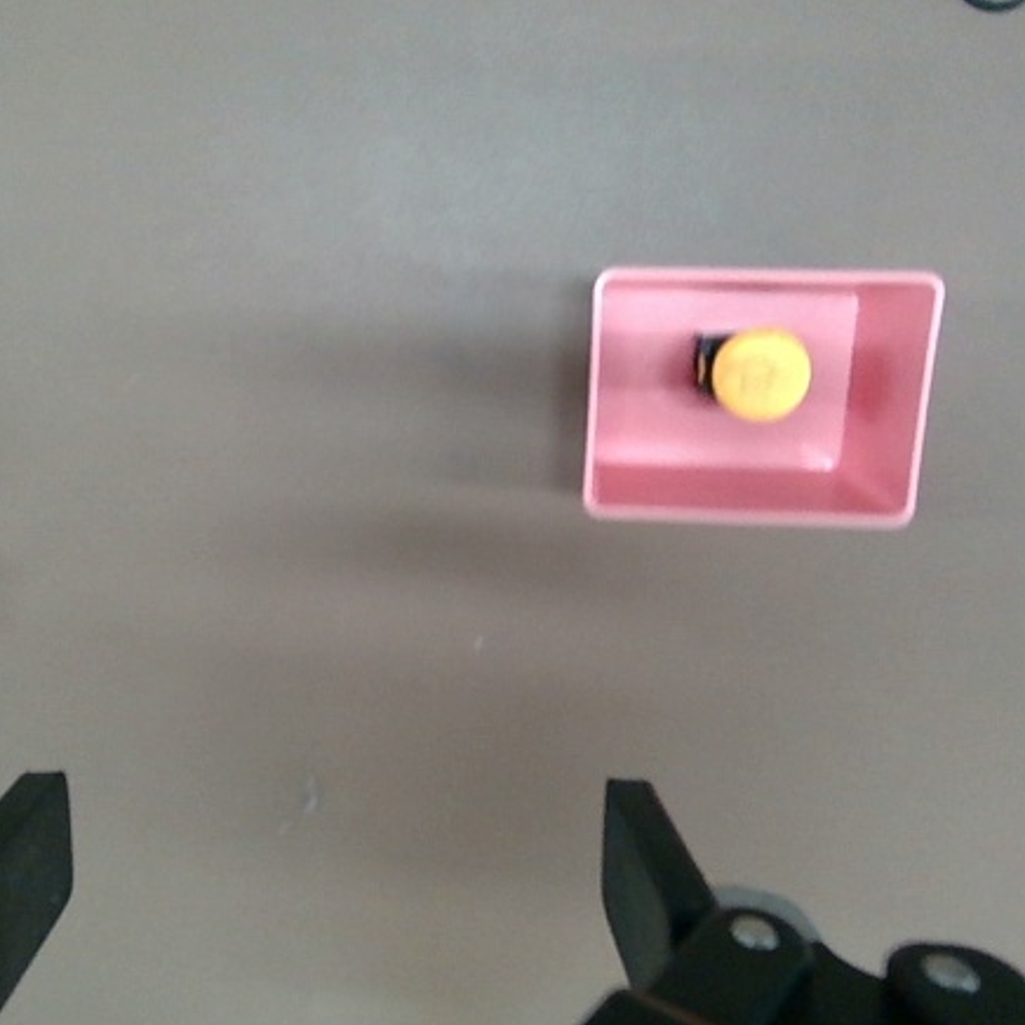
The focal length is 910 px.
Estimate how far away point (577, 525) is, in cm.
48.6
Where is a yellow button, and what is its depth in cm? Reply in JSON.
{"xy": [762, 367], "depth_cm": 37.7}
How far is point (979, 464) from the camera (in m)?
0.459
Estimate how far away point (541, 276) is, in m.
0.461
